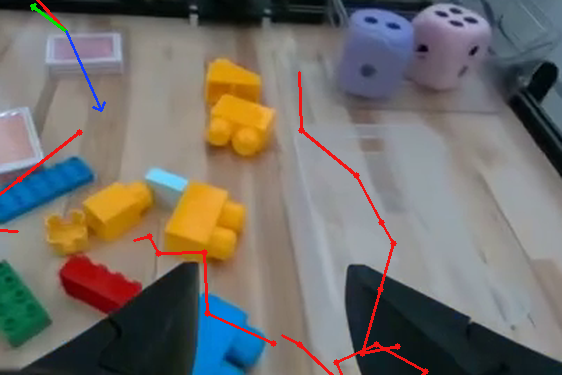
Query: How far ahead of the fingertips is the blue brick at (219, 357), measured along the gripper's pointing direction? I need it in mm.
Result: 161
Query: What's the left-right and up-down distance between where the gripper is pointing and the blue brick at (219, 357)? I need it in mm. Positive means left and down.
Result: [+19, +154]
